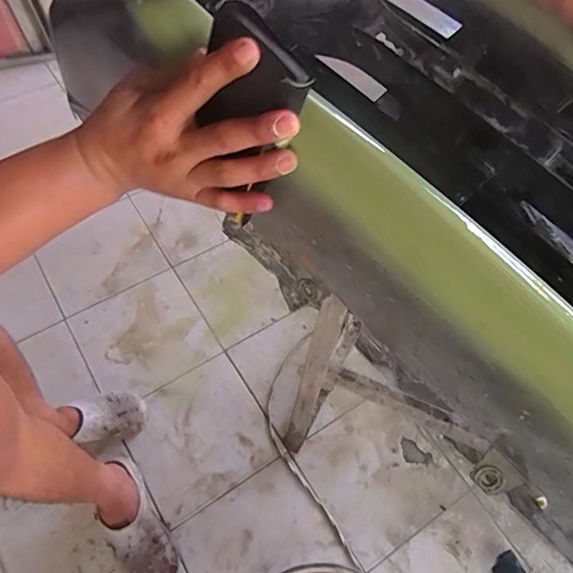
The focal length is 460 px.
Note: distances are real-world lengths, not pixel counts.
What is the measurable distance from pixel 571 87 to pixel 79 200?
1.233ft

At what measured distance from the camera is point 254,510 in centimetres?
102.0

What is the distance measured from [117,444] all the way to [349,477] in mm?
541

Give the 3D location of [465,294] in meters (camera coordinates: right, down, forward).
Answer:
(0.107, 0.005, 0.270)

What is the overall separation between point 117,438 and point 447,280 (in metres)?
1.001

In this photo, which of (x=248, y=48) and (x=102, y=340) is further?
(x=102, y=340)

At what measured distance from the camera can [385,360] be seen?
3.944 feet

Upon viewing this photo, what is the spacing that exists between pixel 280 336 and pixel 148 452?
0.422 m

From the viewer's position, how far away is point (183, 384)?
1158 mm

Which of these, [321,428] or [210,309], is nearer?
[321,428]

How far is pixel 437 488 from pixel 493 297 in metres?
0.930

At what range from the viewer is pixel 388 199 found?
284 mm

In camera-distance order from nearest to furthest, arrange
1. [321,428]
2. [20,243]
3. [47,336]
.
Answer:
[20,243] → [321,428] → [47,336]

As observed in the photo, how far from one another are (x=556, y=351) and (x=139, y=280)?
1.227 meters

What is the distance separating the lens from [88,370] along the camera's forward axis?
120.5 centimetres

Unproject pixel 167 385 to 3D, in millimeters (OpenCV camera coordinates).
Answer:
(-289, 243, 1156)

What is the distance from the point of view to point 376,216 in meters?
0.290

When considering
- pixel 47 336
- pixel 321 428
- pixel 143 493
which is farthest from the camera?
pixel 47 336

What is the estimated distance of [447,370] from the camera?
34.3 centimetres

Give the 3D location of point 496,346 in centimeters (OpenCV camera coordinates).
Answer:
(12.9, 3.7, 27.5)

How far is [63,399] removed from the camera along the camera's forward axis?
1.162 metres

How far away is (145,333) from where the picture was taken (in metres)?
1.252

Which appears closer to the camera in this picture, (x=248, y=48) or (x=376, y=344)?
(x=248, y=48)
